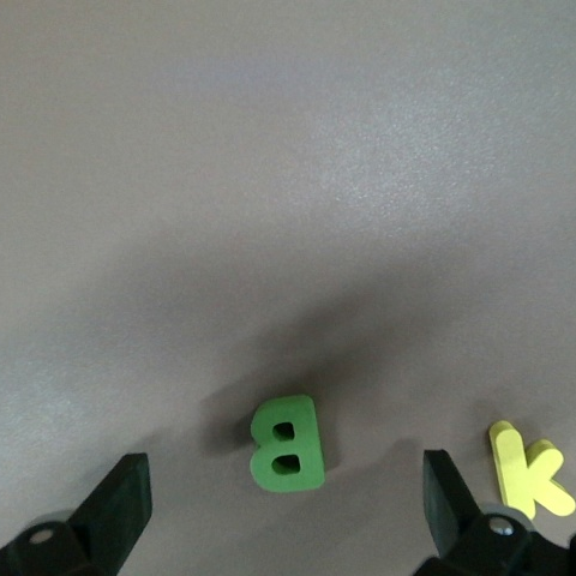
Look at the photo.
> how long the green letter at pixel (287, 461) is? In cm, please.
3.2 centimetres.
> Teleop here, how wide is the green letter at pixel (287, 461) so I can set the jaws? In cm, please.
2.2 centimetres.
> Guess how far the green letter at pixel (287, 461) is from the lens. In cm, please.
16.3 centimetres.
